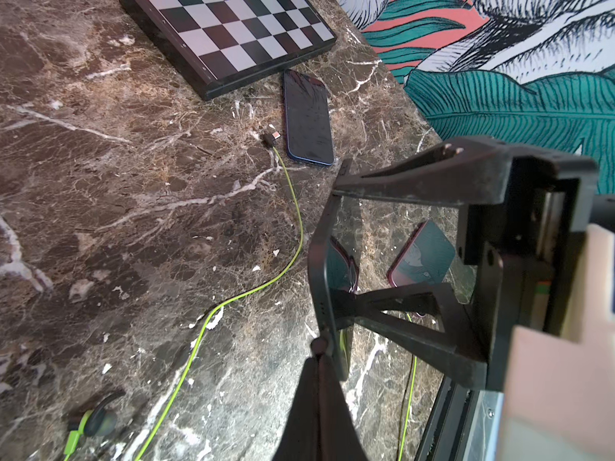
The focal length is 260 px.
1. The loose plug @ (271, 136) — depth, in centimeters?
33.0
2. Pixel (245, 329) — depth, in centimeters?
24.8
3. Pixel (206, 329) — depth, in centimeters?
23.4
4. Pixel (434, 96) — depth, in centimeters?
57.3
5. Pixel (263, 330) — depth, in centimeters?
25.5
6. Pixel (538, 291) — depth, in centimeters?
10.6
